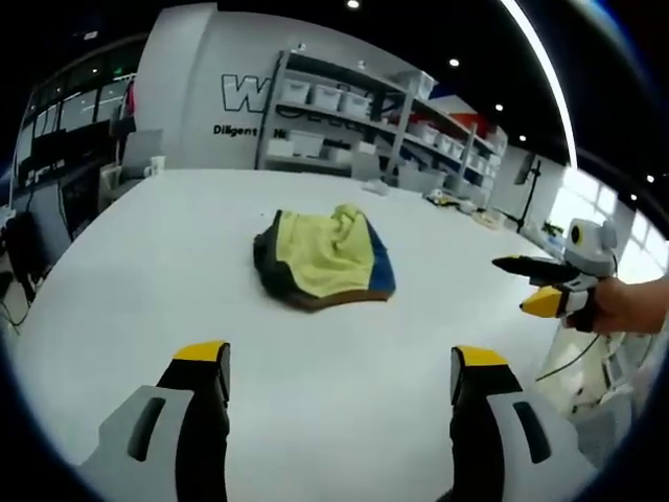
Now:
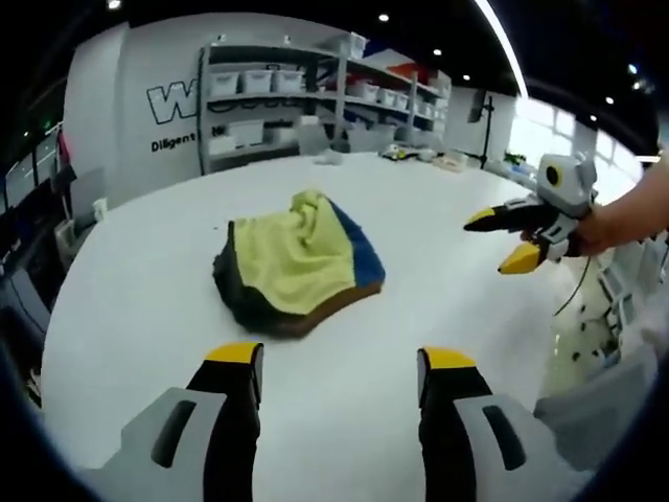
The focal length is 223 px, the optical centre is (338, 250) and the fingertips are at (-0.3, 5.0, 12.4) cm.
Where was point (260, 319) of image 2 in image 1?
[282, 289]
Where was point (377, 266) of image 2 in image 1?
[391, 281]
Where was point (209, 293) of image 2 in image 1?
[242, 263]
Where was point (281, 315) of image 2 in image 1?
[300, 291]
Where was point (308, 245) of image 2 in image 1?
[338, 248]
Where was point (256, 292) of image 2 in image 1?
[286, 266]
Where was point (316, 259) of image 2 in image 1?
[340, 261]
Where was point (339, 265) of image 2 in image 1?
[358, 271]
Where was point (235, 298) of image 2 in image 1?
[267, 268]
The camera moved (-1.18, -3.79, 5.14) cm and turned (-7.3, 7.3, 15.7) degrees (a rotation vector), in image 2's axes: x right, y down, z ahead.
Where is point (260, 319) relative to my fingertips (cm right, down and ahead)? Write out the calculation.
Match in image 1: (282, 289)
Lens distortion: small
Corrected for the turn = (282, 289) rotated by (7.3, -7.3, -15.7) degrees = (262, 279)
Shift in y = 279 - 319 = -40 px
Pixels from centre = 279 - 250 = 29 px
Depth = (focal length * move down - pixels from centre * move ahead) / shift = (223 * (-3.79) - 29 * 5.14) / (-40) = (-845.17 - 149.06) / (-40) = -994.23 / (-40) = 24.9 cm
Right of the camera ≈ -9.5 cm
Down from the camera ≈ 8.4 cm
Offset = (right, down, depth) - fingertips = (-9.5, 8.4, 24.9) - (-0.3, 5.0, 12.4) = (-9.2, 3.4, 12.5) cm
Is that point where the fingertips would close? no
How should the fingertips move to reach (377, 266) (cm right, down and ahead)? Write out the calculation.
Match in image 1: (391, 281)
Lens distortion: small
Corrected for the turn = (391, 281) rotated by (7.3, -7.3, -15.7) degrees = (364, 241)
Shift in y = 241 - 266 = -25 px
Pixels from centre = 241 - 250 = -9 px
Depth = (focal length * move down - pixels from centre * move ahead) / shift = (223 * (-3.79) - (-9) * 5.14) / (-25) = (-845.17 - (-46.26)) / (-25) = -798.91 / (-25) = 32.0 cm
Right of the camera = (x - centre x) * depth / focal length = (377 - 338) * 32.0 / 223 = 5.6 cm
Down from the camera = (y - centre y) * depth / focal length = (266 - 250) * 32.0 / 223 = 2.3 cm
Offset = (right, down, depth) - fingertips = (5.6, 2.3, 32.0) - (-0.3, 5.0, 12.4) = (5.9, -2.7, 19.6) cm
Is that point where the fingertips would close? no
